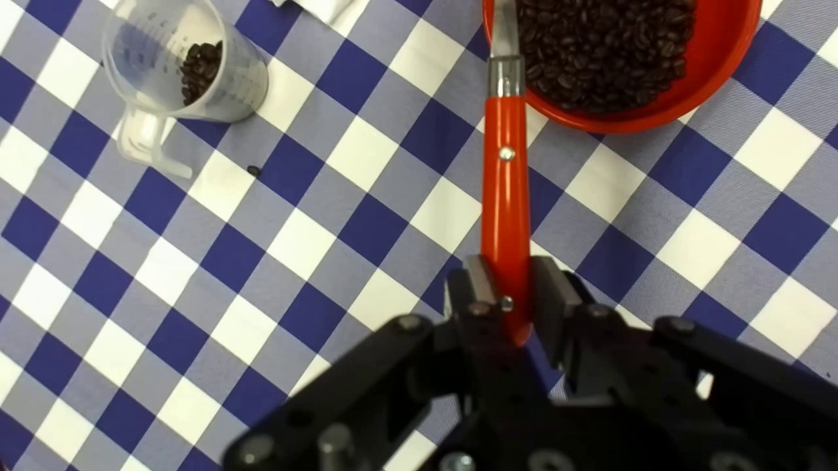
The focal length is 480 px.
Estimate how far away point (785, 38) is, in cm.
33.0
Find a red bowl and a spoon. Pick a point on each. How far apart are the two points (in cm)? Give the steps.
Red bowl: pixel (723, 48), depth ≈ 29.8 cm
Spoon: pixel (506, 203), depth ≈ 16.6 cm
Difference in the image plane ≈ 19.0 cm
Depth difference = 29.8 - 16.6 = 13.2 cm
Straight-line distance = √(difference in the image plane² + depth difference²) = √(19.0² + 13.2²) = 23.1 cm
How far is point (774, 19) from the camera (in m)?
0.330
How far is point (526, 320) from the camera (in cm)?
16.1
